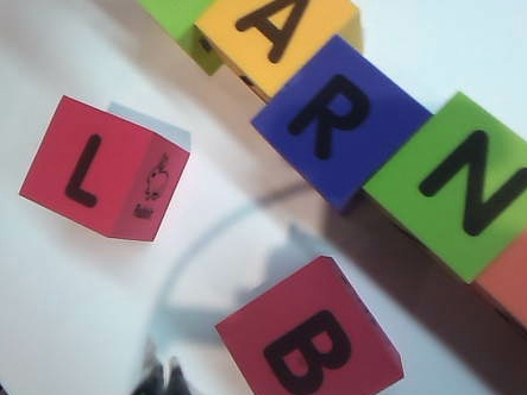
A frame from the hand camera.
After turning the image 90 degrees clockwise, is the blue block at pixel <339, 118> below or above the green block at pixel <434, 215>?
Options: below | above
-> above
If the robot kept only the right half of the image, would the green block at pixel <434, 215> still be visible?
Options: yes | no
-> yes
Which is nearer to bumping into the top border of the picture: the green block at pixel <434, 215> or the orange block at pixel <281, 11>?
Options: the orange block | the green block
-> the orange block
